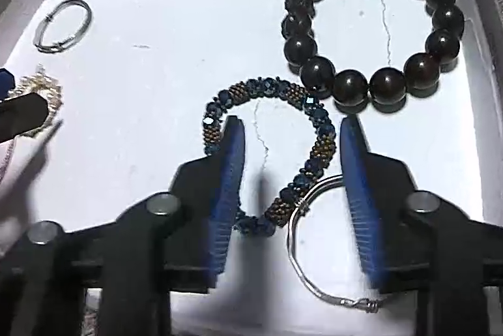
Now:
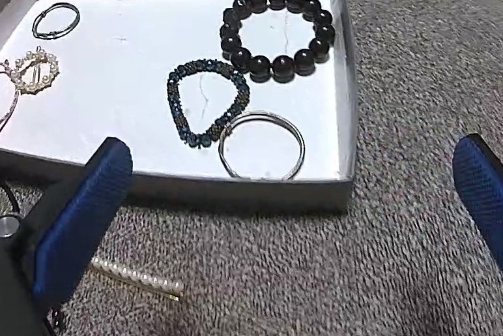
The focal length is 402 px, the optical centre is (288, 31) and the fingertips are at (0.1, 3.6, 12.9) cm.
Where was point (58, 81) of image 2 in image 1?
[61, 117]
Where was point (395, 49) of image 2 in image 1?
out of view
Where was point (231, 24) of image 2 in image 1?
[298, 15]
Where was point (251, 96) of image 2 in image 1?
[338, 142]
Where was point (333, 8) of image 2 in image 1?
out of view
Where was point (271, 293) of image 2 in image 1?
out of view
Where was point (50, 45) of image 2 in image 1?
[54, 62]
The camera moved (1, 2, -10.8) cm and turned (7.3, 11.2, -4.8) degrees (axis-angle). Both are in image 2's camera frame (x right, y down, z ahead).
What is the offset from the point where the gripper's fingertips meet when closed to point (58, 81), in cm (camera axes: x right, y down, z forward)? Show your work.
Same point in image 1: (61, 117)
Lens distortion: large, but it has little effect on this depth
Corrected for the turn = (61, 117) rotated by (-7.3, -11.2, 4.8) degrees = (-79, 163)
Shift in x = -79 − 58 = -137 px
Pixels from centre = -79 − 288 = -367 px
Depth = (focal length × move right − pixels from centre × move ahead) ÷ shift = (402 × 1 − (-367) × (-10.8)) ÷ (-137) = (402 − 3963.6) ÷ (-137) = -3561.6 ÷ (-137) = 26.0 cm
Right of the camera ≈ -16.9 cm
Down from the camera ≈ 3.7 cm
Offset = (right, down, depth) − fingertips = (-16.9, 3.7, 26.0) − (0.1, 3.6, 12.9) = (-17.0, 0.1, 13.1) cm
Would the fingertips close on that exact spot? no
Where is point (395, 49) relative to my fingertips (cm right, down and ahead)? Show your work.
Same point in image 1: out of view, so can't triangulate
Estimated depth ≈ 27.6 cm
Right of the camera ≈ 7.6 cm
Down from the camera ≈ 1.3 cm
Offset = (right, down, depth) − fingertips = (7.6, 1.3, 27.6) − (0.1, 3.6, 12.9) = (7.5, -2.3, 14.7) cm
Would the fingertips close on that exact spot? no
